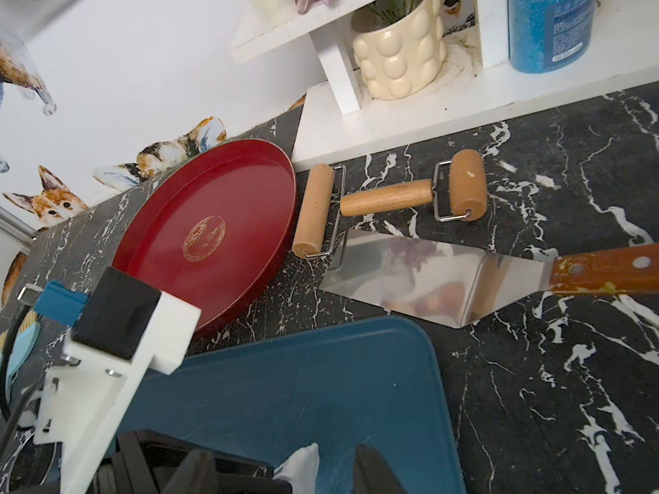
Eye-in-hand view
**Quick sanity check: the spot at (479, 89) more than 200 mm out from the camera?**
yes

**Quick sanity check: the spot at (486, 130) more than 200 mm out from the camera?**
yes

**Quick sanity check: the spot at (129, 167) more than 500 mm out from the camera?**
yes

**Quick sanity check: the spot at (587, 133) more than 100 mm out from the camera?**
yes

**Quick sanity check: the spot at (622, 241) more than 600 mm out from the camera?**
no

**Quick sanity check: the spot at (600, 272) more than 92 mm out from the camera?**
yes

